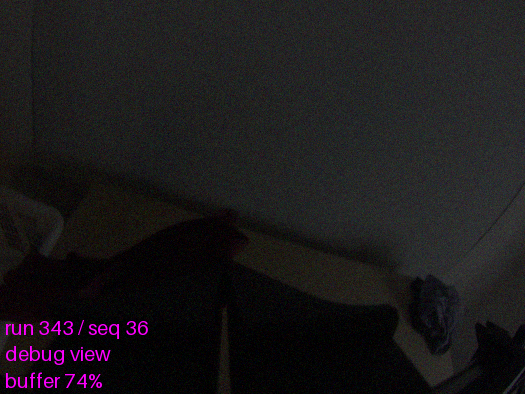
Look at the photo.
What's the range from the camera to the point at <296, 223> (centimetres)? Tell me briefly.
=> Estimated at 77.8 centimetres.
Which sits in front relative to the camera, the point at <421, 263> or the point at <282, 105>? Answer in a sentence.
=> The point at <282, 105> is nearer the lens.
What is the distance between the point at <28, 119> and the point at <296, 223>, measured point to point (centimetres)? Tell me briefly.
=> approx 96.2 centimetres
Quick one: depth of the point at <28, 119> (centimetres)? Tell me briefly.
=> 52.9 centimetres from the camera.
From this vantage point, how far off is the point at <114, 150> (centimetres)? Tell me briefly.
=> 61.8 centimetres.
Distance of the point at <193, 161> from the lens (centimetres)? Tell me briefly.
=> Somewhere near 64.4 centimetres.
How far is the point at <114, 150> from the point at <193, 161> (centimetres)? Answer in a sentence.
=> It comes to 23.9 centimetres.
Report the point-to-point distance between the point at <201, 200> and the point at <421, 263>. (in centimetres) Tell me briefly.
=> Close to 95.8 centimetres.
